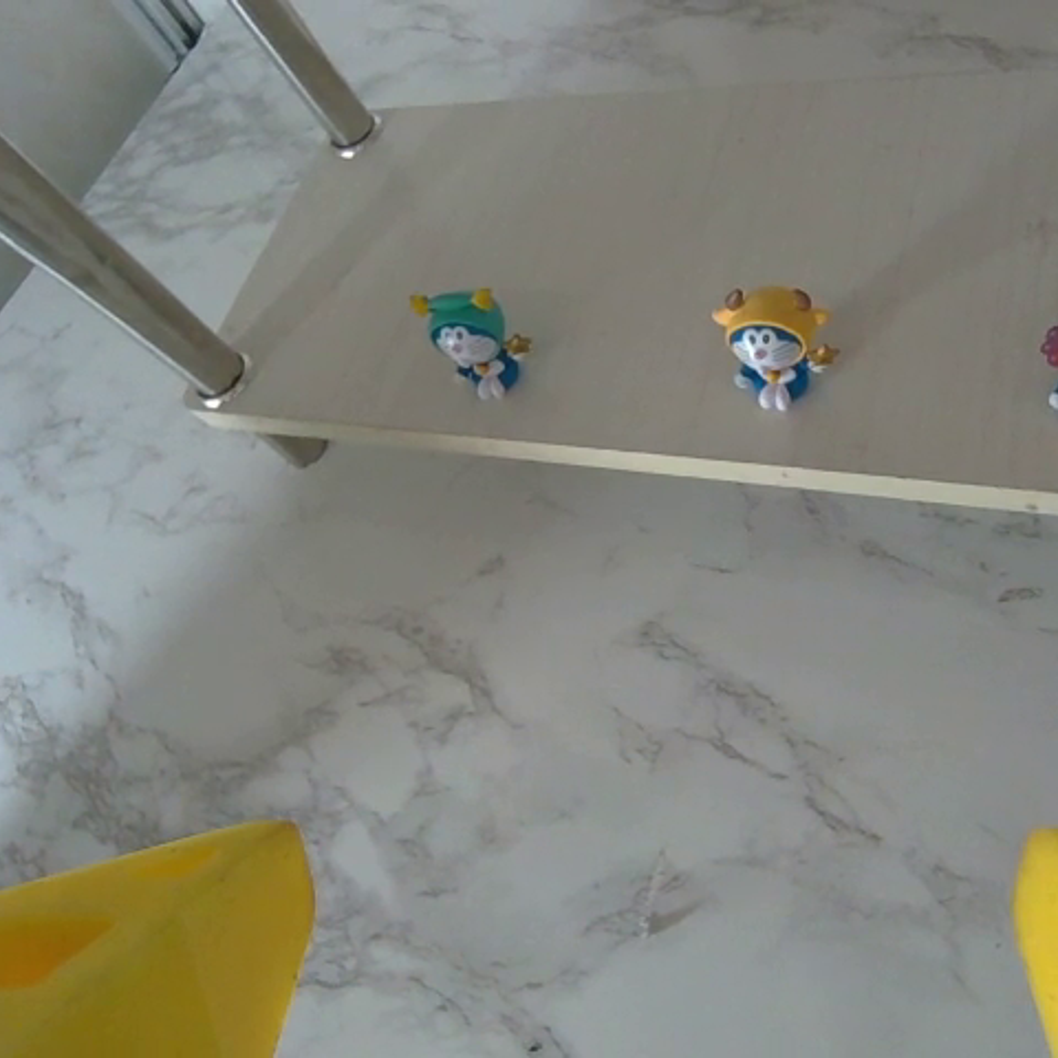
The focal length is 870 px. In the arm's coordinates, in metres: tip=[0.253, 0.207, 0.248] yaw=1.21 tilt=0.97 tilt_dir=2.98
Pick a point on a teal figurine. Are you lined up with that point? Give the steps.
Teal figurine: at (474, 336)
Going straight down, the gripper lands at: (851, 973)
Gap right in the picture: about -0.111 m
Gap up in the picture: about 0.212 m
Picture right, in the arm's axes = (cos(yaw), sin(yaw)) = (cos(1.21), sin(1.21)) = (0.353, 0.936)
Picture up, in the arm's axes = (-sin(yaw), cos(yaw)) = (-0.936, 0.353)
Move = gap right * picture right + gap up * picture up = -0.111 * (0.353, 0.936) + 0.212 * (-0.936, 0.353) = (-0.238, -0.029) m
New position = tip + move = (0.253, 0.207) + (-0.238, -0.029) = (0.015, 0.178) m
Length of the move = sqrt((-0.238)^2 + (-0.029)^2) = 0.240 m
Lined up (within 0.02 m)? 0.240 >= 0.02, so no
